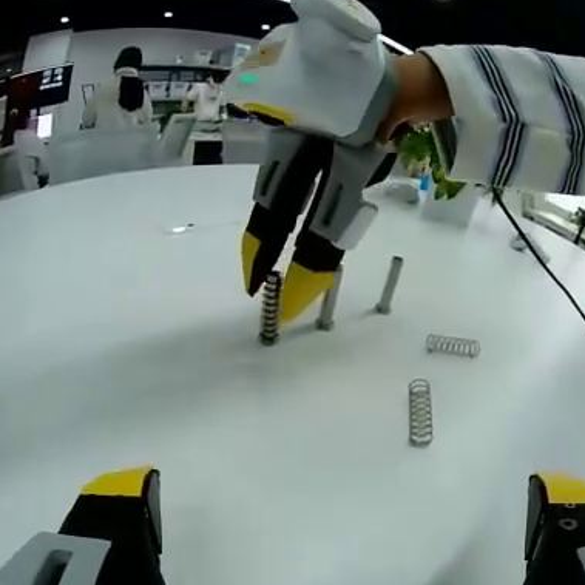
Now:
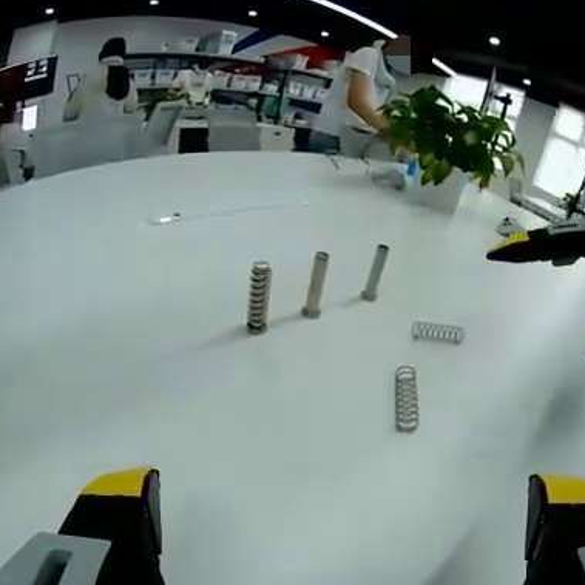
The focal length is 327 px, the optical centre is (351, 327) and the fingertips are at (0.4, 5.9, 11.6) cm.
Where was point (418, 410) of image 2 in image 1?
[432, 424]
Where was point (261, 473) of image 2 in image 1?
[270, 484]
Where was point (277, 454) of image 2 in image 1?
[286, 466]
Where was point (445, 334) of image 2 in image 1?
[459, 347]
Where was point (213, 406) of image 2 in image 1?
[222, 416]
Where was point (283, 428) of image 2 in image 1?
[294, 440]
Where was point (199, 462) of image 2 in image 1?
[206, 470]
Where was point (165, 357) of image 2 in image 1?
[175, 365]
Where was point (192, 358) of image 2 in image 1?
[202, 367]
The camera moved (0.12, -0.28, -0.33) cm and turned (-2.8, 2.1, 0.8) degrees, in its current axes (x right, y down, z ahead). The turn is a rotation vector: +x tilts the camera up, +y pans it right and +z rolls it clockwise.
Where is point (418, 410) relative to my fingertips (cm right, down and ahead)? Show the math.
In image 1: (432, 424)
Lens distortion: small
Corrected for the turn = (432, 424) rotated by (2.8, -2.1, -0.8) degrees = (420, 405)
Parallax in y = 405 - 410 = -5 px, too small to triangulate
Depth by eye ~ 22.5 cm
Right of the camera ~ 4.8 cm
Down from the camera ~ 6.0 cm
Offset = (right, down, depth) - fingertips = (4.8, 6.0, 22.5) - (0.4, 5.9, 11.6) = (4.4, 0.1, 10.9) cm
Between the fingers? no
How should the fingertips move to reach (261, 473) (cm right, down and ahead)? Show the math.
In image 1: (270, 484)
Lens distortion: too large to triangulate
Depth by eye ~ 16.0 cm
Right of the camera ~ -4.8 cm
Down from the camera ~ 7.9 cm
Offset = (right, down, depth) - fingertips = (-4.8, 7.9, 16.0) - (0.4, 5.9, 11.6) = (-5.2, 2.0, 4.4) cm
Between the fingers? no
